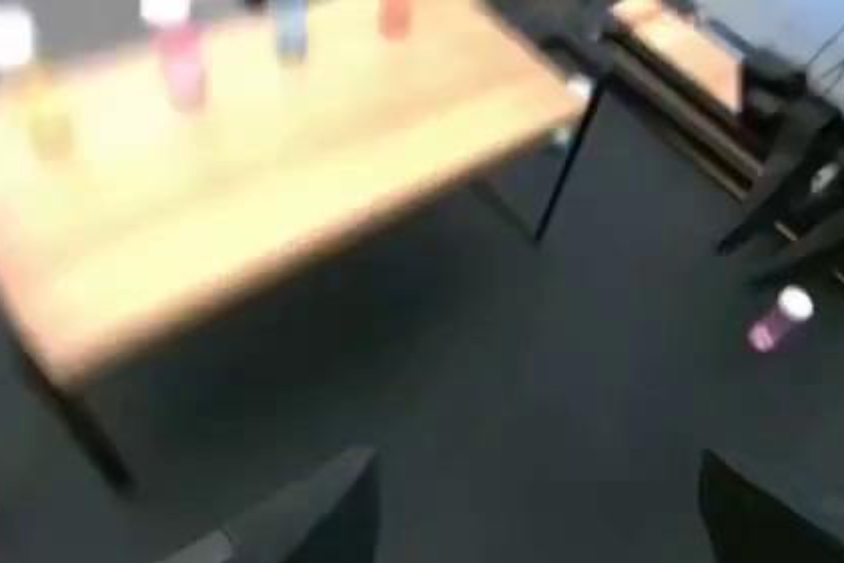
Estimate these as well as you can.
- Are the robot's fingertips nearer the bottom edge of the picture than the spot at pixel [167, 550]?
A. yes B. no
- B. no
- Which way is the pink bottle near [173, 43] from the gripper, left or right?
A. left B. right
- A. left
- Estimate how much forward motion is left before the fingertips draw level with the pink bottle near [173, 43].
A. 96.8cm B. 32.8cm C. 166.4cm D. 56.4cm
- B. 32.8cm
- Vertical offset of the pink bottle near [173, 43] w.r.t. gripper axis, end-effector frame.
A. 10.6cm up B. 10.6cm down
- A. 10.6cm up
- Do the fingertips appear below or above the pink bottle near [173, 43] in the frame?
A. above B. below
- B. below
